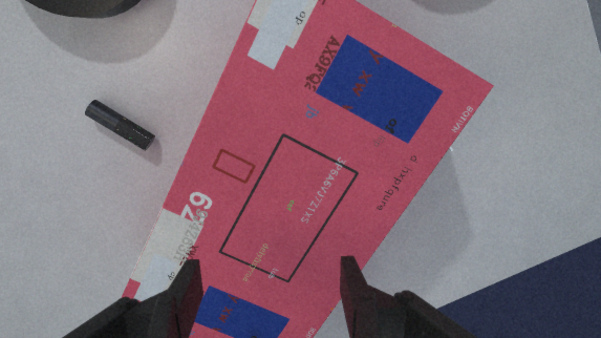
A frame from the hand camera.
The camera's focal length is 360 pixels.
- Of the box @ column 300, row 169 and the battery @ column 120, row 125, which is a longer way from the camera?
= battery
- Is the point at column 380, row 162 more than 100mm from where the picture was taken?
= Yep.
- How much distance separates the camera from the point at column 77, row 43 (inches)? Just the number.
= 10.4
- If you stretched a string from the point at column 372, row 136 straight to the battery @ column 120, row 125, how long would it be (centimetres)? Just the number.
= 19.1
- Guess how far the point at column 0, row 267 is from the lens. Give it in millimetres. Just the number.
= 327
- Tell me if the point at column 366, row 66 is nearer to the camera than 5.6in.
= Nope.
